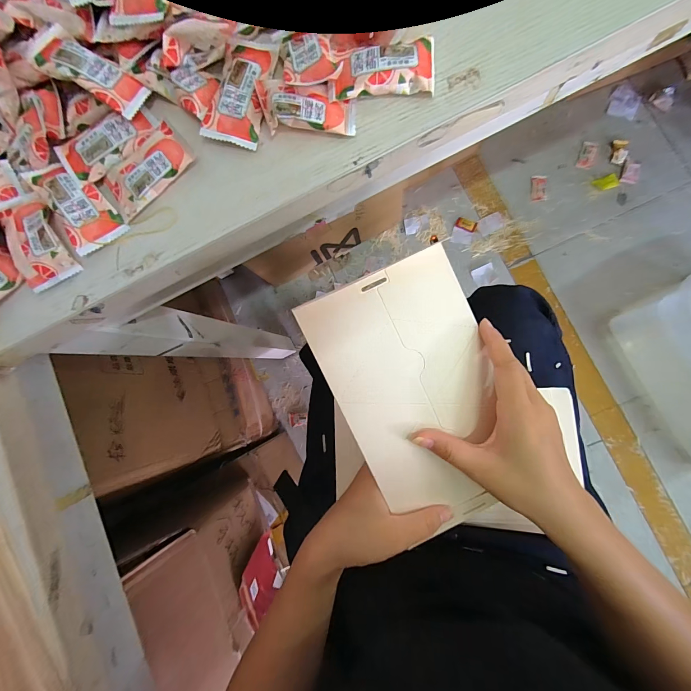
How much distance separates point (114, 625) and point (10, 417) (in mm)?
196

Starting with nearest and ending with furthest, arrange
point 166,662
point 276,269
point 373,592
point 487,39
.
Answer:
point 487,39, point 373,592, point 166,662, point 276,269

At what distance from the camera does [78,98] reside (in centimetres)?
23.8

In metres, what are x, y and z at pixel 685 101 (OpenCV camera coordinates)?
(0.913, -0.657, 0.862)

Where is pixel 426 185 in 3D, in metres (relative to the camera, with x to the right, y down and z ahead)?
(0.236, -0.467, 0.935)

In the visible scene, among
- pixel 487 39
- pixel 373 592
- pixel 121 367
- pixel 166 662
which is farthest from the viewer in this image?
pixel 121 367

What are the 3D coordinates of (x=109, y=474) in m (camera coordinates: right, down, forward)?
(-0.302, 0.165, 0.410)

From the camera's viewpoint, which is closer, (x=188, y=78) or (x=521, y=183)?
(x=188, y=78)

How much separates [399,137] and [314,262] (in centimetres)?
73.5

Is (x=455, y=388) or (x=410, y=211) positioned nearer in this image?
(x=455, y=388)

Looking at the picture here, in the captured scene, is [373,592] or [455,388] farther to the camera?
[373,592]

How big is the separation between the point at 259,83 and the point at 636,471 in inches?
43.78

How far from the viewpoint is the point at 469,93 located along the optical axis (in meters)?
0.22

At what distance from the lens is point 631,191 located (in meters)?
0.89

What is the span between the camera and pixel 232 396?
0.71 m

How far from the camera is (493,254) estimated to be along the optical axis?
910mm

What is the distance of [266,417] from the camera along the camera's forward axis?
0.87 m

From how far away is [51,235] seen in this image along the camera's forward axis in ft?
0.78

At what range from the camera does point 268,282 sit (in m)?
0.90

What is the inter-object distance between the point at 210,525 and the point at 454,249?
2.896ft

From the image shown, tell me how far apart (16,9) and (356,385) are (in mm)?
360

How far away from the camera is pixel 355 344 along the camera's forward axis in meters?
0.24

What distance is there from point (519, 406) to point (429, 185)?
0.89 metres
